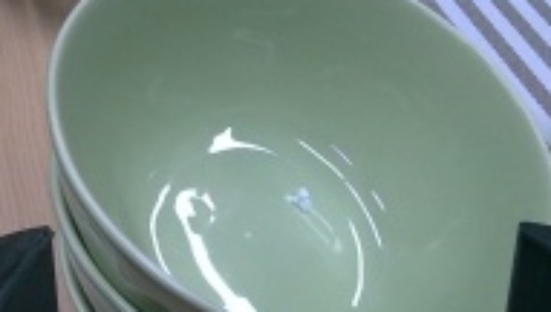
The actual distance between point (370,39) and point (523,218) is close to 6.7 cm.
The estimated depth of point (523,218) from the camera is 16.2 cm.
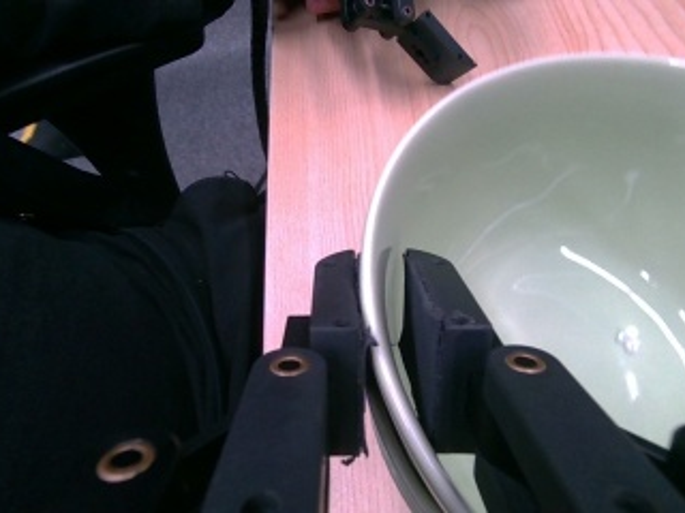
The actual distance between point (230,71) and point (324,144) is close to 123.4 cm.
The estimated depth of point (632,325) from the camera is 13.2 cm.
